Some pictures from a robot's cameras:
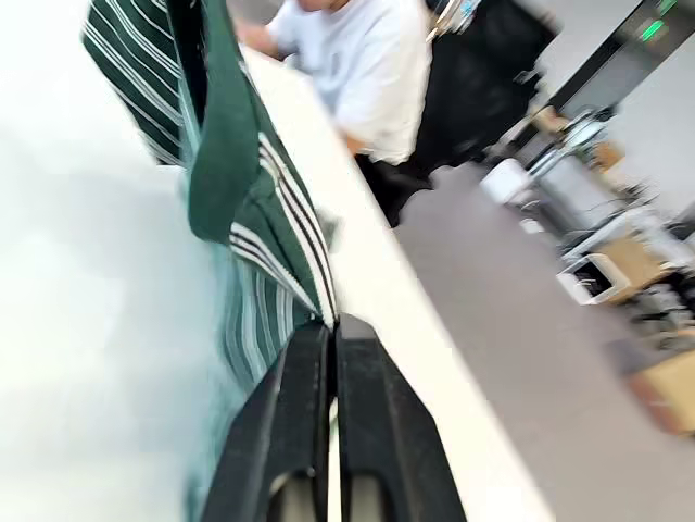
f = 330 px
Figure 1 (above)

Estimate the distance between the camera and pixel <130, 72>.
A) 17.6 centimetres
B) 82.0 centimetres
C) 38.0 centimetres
A

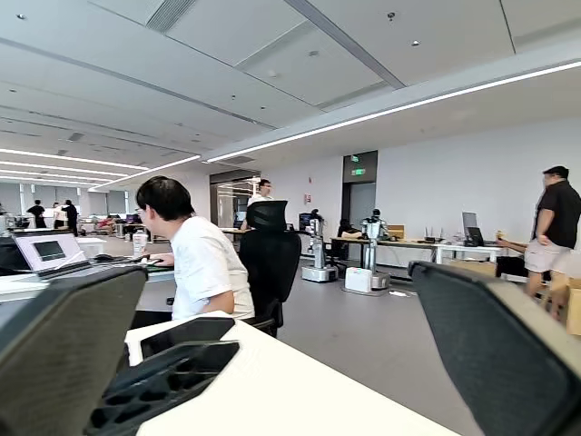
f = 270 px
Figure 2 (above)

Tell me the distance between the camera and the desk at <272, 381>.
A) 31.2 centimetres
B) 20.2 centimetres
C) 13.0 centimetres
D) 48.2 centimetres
D

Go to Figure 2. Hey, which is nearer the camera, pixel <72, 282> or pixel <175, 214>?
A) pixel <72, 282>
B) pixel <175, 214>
A

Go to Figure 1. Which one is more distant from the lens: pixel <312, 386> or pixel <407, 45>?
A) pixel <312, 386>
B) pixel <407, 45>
B

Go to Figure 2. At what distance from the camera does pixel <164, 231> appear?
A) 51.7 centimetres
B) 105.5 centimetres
B

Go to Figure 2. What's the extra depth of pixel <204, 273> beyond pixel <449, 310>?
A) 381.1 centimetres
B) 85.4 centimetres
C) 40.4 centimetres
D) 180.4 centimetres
B

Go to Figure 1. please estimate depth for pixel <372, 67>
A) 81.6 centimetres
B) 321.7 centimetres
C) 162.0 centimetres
A

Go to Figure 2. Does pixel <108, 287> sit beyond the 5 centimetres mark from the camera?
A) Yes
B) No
A

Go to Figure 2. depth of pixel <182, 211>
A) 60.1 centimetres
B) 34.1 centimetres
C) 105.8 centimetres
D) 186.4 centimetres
C

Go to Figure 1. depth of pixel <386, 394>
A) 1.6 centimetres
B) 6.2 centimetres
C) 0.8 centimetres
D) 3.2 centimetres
B

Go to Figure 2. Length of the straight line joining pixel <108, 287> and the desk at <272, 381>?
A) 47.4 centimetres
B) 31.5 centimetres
A

